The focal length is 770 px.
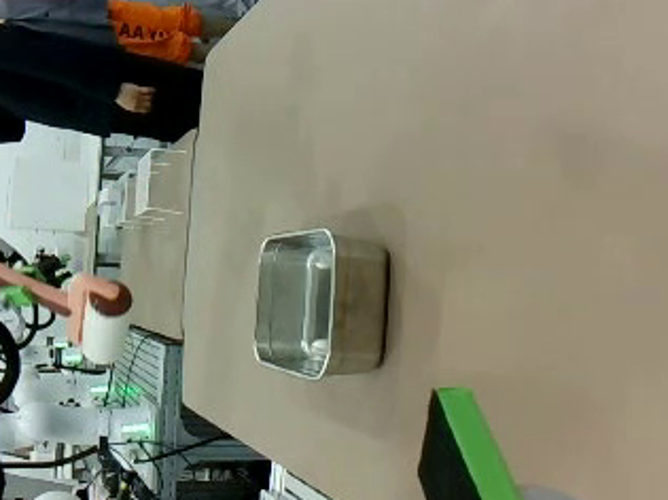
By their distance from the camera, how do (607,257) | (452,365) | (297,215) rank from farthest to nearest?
(297,215) > (452,365) > (607,257)

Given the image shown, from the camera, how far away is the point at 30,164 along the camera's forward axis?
475.5 cm

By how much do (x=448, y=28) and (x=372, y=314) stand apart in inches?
9.35

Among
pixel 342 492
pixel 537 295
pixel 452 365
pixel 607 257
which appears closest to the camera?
pixel 607 257

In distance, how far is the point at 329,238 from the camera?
0.627m

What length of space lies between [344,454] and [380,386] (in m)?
0.090

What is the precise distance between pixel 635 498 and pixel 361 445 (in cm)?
31.9

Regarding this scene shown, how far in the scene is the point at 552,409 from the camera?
17.70 inches

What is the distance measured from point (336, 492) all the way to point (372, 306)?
0.192m

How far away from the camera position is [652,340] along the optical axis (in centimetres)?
38.4

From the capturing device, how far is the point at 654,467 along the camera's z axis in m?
0.371

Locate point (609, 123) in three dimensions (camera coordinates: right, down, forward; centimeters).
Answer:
(16.1, -7.0, 42.4)

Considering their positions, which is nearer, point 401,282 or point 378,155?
point 401,282

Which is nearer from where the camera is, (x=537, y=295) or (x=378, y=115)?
(x=537, y=295)

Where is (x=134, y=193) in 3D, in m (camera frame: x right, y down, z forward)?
(-0.655, -0.185, 2.482)

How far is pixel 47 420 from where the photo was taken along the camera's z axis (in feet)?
6.577

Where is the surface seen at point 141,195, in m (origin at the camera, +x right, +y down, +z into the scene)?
(-0.600, -0.168, 2.352)

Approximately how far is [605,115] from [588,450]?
0.191m

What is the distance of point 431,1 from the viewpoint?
24.14 inches

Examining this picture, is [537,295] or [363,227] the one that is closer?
[537,295]

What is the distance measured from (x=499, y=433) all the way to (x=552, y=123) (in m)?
0.201

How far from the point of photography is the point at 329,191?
0.773 metres

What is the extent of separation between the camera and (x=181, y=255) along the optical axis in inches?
78.38
